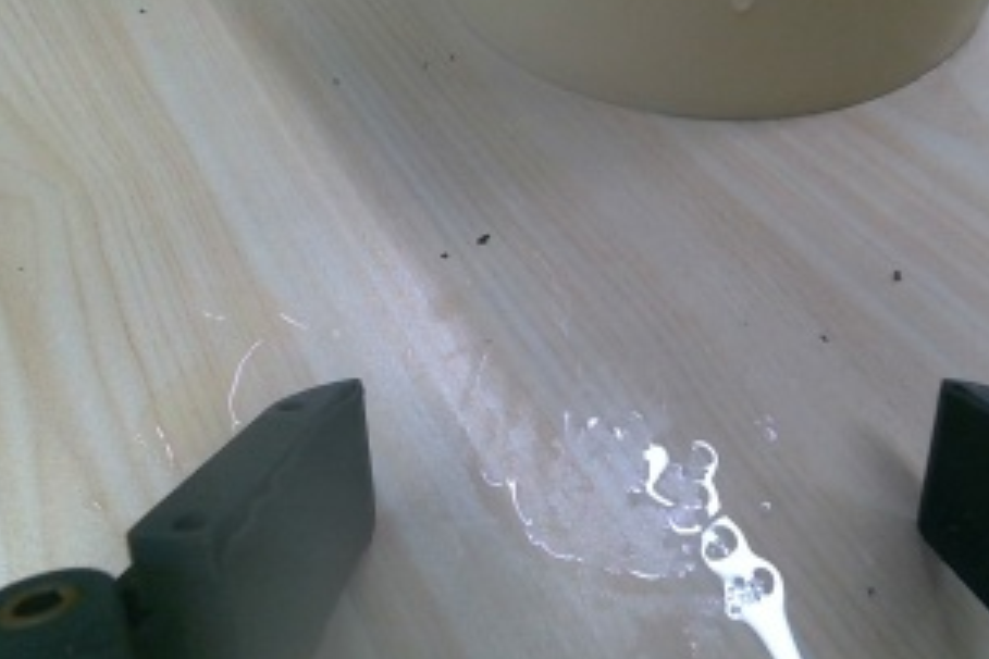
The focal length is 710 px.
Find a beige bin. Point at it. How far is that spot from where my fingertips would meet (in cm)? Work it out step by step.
Where the fingertips would meet: pixel (639, 418), depth ≈ 11.2 cm
Beige bin: pixel (683, 50), depth ≈ 12.9 cm
Forward = object depth − fingertip depth = 12.9 − 11.2 = 1.7 cm
Right of the fingertips ≈ 1.0 cm
Down from the fingertips ≈ -6.6 cm
Distance = √(forward² + right² + down²) = √(1.7² + 1.0² + (-6.6)²) = 6.9 cm
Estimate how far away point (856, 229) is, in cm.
12.8
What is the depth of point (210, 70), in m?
0.152
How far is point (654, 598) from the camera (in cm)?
9.7
